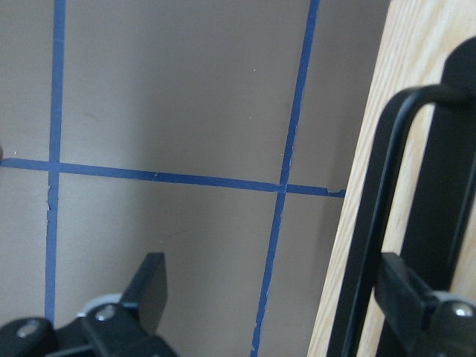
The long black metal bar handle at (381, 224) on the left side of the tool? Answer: Nope.
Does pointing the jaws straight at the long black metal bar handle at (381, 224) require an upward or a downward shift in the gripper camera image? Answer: Up.
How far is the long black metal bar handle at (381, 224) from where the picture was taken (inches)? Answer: 5.2 inches.
